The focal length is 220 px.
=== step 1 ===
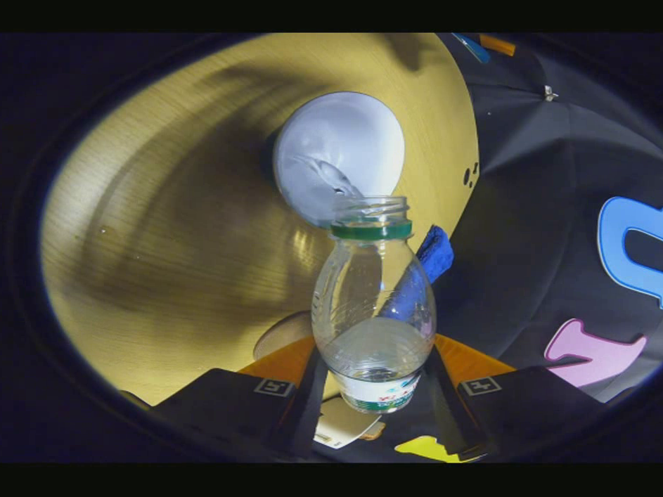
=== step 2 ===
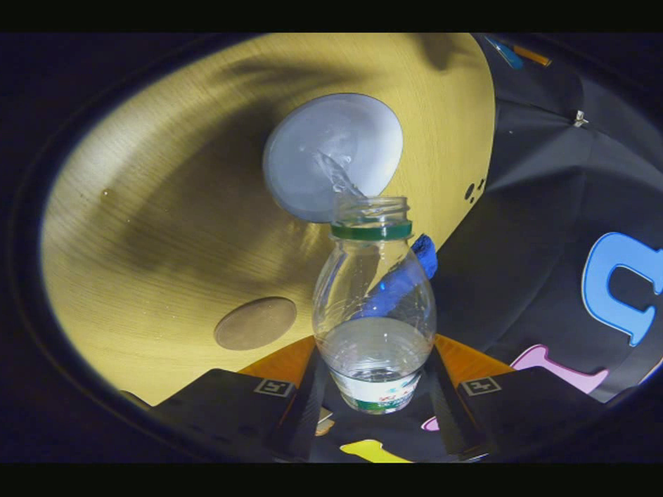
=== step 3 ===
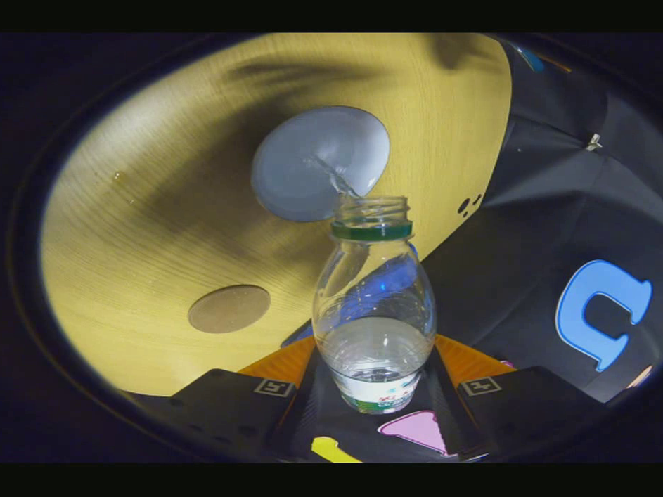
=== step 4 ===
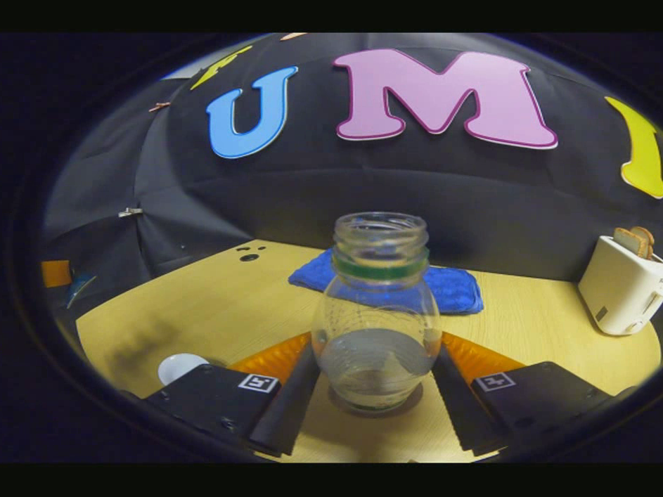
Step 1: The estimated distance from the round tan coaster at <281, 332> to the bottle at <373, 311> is 12.8 cm.
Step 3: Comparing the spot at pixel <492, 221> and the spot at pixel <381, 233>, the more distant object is the spot at pixel <492, 221>.
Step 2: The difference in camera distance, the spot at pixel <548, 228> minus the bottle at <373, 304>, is 22.8 cm.
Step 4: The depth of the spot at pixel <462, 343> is 10.0 cm.
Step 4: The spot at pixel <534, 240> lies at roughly 25.5 cm from the camera.
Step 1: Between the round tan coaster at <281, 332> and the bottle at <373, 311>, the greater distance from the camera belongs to the round tan coaster.
